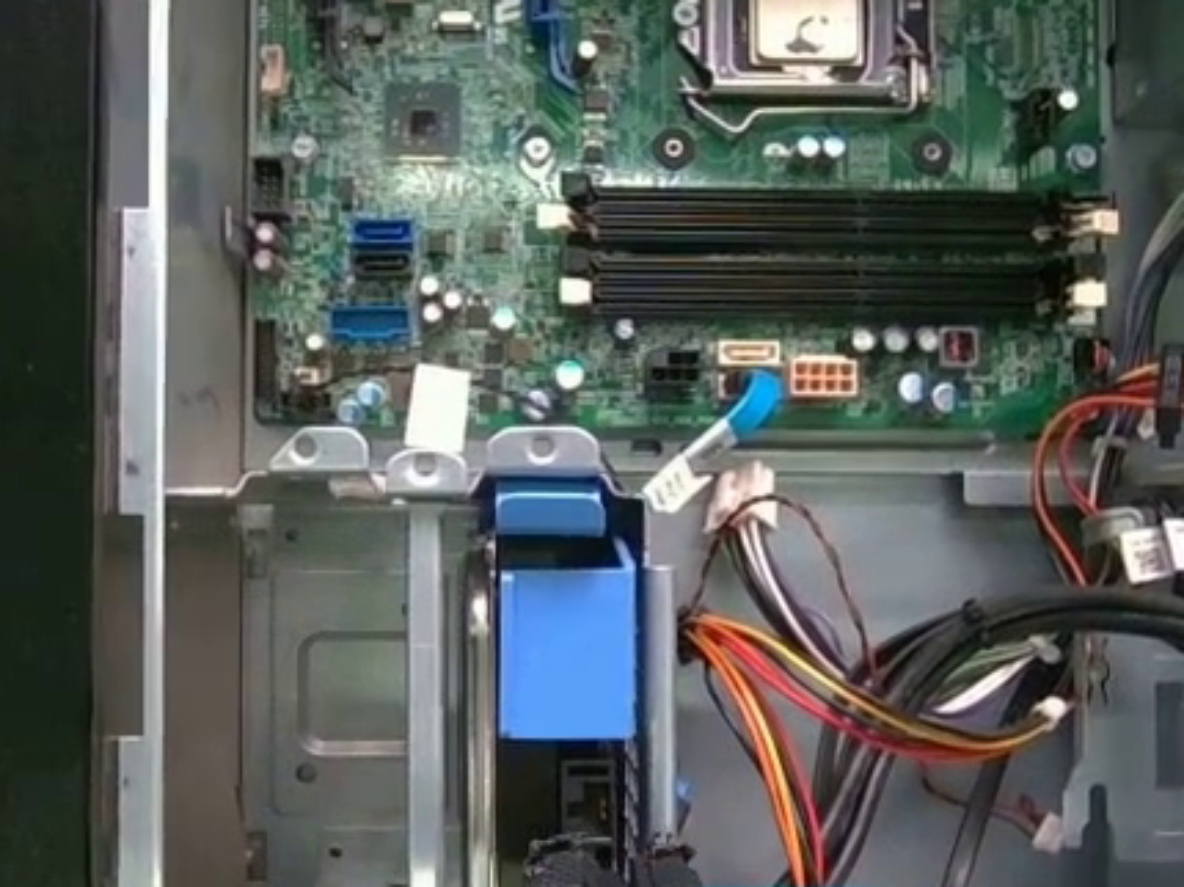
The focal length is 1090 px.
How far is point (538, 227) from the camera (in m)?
0.31
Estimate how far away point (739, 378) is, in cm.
30.3
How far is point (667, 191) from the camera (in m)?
0.31
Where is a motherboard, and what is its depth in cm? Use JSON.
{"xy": [648, 106], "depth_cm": 31.6}
